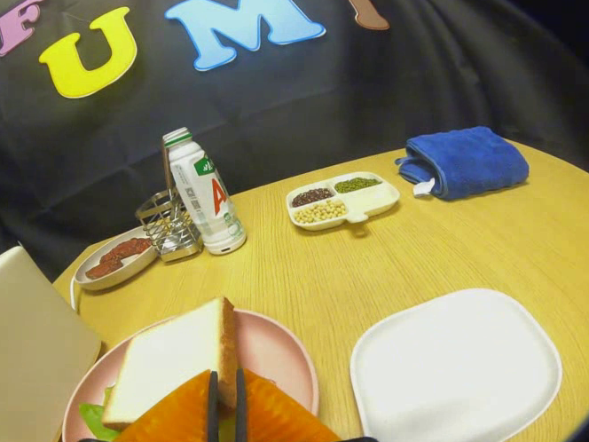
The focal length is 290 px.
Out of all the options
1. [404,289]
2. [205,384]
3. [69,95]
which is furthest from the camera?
[69,95]

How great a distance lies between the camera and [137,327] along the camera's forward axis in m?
0.283

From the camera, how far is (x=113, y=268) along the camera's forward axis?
42.3 cm

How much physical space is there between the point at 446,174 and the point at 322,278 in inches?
9.75

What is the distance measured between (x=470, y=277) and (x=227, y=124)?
2.146ft

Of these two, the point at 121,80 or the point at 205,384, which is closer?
the point at 205,384

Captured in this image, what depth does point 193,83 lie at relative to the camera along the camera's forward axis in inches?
25.31

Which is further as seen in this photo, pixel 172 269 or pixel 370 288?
pixel 172 269

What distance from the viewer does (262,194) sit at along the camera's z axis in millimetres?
613

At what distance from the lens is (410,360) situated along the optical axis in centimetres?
17.4

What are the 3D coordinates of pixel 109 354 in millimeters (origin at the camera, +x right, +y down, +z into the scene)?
(-166, 140, 200)

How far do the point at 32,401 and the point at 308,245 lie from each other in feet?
1.202

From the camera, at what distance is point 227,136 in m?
0.703

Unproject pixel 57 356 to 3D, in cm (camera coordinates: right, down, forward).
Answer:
(-21.1, 13.8, 17.0)

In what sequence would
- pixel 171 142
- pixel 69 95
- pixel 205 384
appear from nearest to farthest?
pixel 205 384
pixel 171 142
pixel 69 95

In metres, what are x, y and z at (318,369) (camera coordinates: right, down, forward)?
(0.024, 0.125, 0.192)

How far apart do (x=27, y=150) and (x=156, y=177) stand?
0.468 meters

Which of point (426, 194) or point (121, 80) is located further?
point (121, 80)

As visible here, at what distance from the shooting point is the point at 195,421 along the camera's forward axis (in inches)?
3.02

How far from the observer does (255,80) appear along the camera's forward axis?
66.2 cm

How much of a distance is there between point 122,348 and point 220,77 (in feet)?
2.342

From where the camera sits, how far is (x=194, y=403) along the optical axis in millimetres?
90

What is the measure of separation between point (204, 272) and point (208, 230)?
0.071 m
